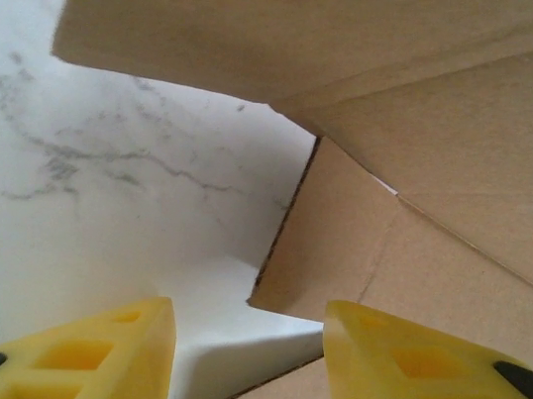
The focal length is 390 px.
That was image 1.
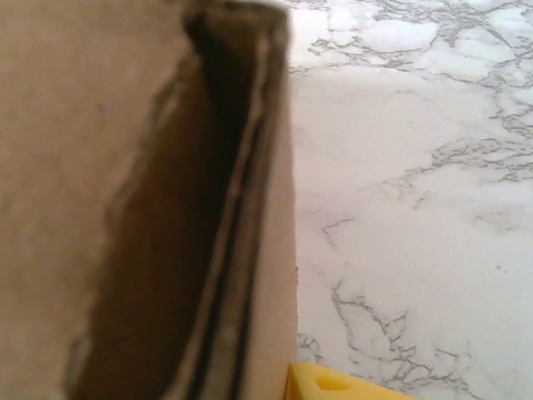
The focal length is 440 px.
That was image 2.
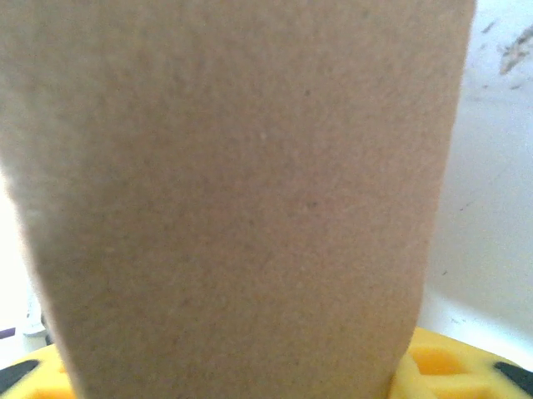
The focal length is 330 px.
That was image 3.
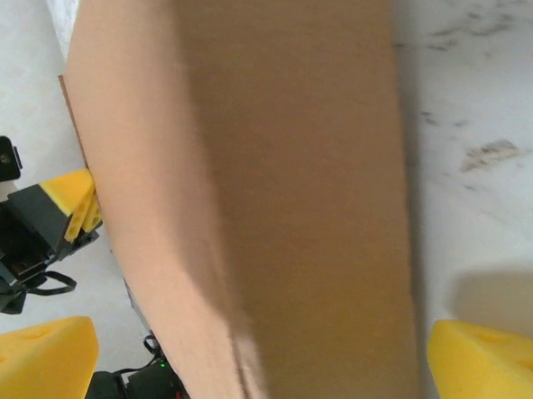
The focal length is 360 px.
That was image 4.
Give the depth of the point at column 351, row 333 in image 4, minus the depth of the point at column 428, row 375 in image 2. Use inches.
-2.8 inches.
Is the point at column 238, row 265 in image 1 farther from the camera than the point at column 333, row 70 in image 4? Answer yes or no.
Yes.
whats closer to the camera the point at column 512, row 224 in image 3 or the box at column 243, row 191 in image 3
The box at column 243, row 191 in image 3.
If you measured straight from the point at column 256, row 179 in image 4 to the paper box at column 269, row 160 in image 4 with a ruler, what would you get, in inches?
0.2 inches.
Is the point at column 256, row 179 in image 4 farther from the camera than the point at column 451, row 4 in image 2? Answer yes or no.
No.
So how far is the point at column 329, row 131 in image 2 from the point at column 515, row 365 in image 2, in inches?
4.8 inches.
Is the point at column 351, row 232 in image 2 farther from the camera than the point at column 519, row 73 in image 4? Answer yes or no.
Yes.
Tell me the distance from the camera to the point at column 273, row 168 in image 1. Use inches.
4.2 inches.
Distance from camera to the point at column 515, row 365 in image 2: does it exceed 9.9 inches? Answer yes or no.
No.
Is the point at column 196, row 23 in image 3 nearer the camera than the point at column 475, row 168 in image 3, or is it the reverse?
The point at column 196, row 23 in image 3.
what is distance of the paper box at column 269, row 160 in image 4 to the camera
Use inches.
2.9 inches.
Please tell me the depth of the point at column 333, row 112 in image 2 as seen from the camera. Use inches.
8.7 inches.
